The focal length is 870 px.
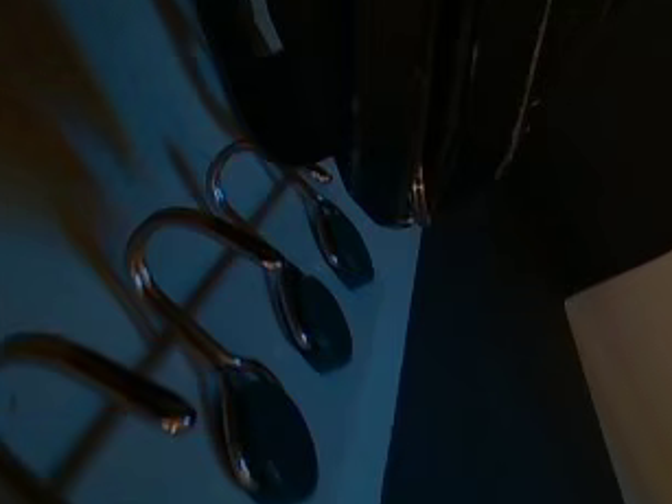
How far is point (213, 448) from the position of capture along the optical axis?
4.08 inches

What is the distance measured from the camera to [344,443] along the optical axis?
141 millimetres

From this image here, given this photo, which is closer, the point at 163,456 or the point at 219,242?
the point at 163,456

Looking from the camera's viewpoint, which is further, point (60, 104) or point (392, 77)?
point (60, 104)

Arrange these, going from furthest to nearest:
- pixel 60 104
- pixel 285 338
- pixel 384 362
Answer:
pixel 384 362, pixel 285 338, pixel 60 104

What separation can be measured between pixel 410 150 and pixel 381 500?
8.0cm

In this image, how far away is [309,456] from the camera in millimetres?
116

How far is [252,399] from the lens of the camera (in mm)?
110

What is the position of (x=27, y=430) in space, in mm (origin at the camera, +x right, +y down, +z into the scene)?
(-28, 16, 78)

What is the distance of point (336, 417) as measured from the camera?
14.2cm

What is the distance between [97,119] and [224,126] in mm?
44

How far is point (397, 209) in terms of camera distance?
0.319 feet

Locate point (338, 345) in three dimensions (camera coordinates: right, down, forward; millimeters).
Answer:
(0, 16, 147)

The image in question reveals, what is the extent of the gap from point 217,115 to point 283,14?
0.091 metres

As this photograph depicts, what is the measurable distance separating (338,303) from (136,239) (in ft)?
0.230

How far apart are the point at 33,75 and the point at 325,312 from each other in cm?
5.9

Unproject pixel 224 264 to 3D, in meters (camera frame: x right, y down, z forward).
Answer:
(-0.017, 0.002, 0.133)

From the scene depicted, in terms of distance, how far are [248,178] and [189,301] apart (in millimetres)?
47

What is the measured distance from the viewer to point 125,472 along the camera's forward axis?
3.43 inches

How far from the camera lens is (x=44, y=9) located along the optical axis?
12.6 cm

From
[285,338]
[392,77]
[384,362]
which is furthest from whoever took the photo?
[384,362]

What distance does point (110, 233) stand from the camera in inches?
4.38
